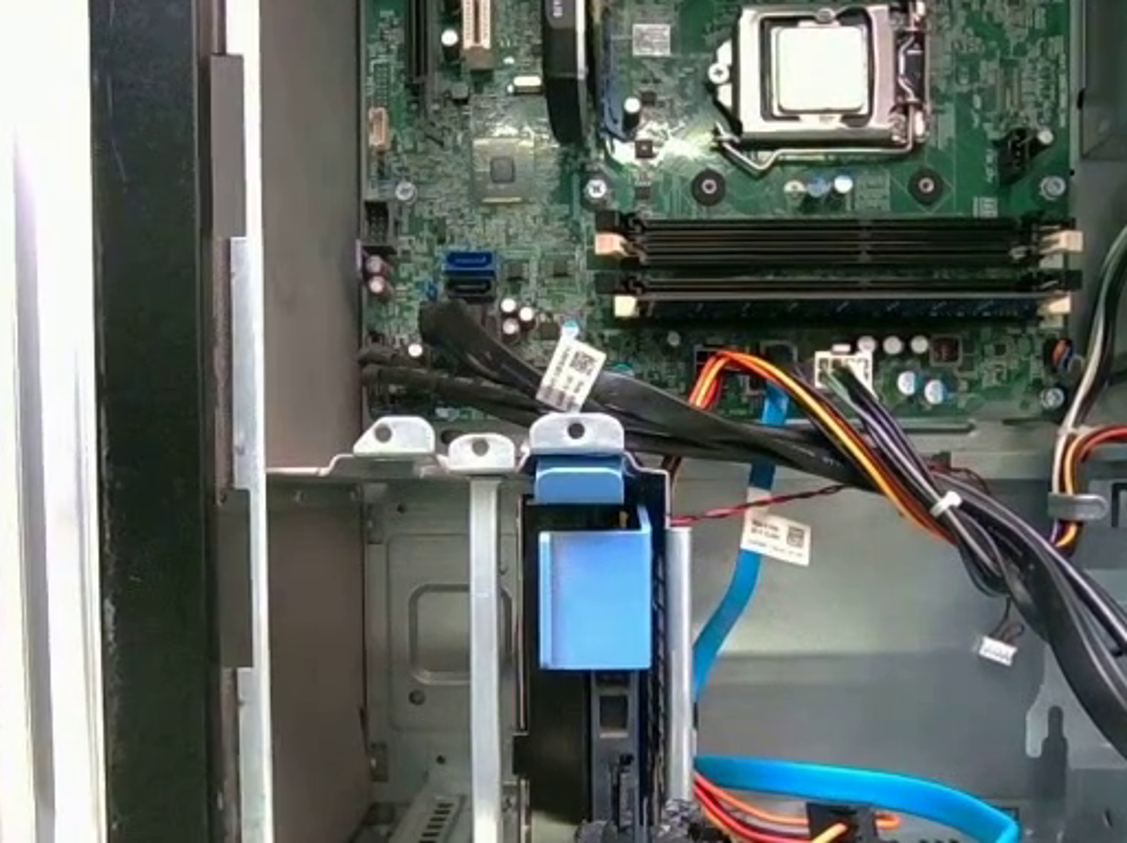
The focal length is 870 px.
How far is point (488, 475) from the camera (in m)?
0.165
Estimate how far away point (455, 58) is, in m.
0.295
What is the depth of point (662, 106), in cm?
29.8
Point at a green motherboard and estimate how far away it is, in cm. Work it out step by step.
Location: (466, 167)
Edge pixels: (367, 200), (1070, 200)
Size in pixels = 1070 - 367 = 703 px
Physical size: about 24.1 cm
Depth = focal length * physical size / size in pixels = 870 * 24.1 / 703 = 29.8 cm
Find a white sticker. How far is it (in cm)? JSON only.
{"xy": [774, 536], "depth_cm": 26.3}
